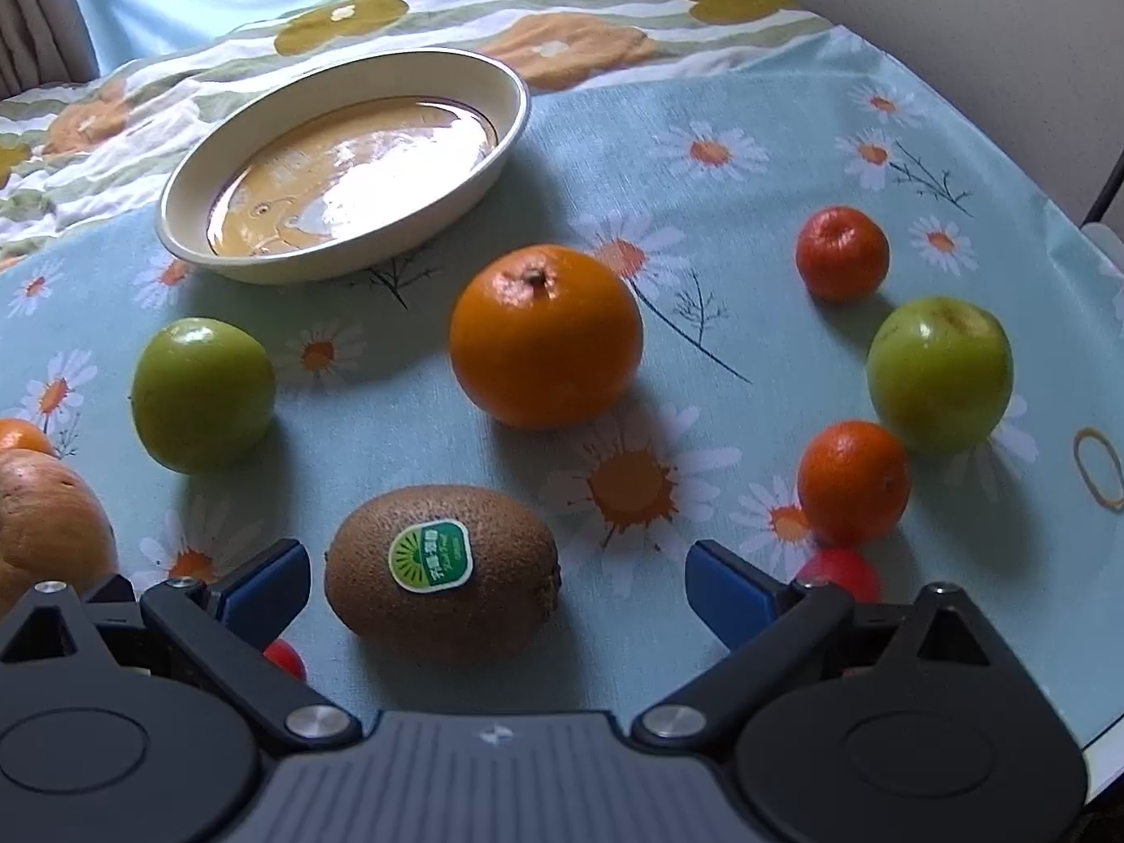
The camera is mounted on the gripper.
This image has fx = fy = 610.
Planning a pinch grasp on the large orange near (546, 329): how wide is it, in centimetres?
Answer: The large orange near (546, 329): about 5.8 centimetres.
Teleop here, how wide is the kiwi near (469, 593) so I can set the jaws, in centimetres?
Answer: 6.2 centimetres, roughly.
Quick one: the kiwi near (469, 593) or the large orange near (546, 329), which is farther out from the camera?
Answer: The large orange, it's more distant.
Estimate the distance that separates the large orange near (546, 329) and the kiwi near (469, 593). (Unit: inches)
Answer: Roughly 3.0 inches.
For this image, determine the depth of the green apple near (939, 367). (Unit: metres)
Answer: 0.142 metres from the camera.
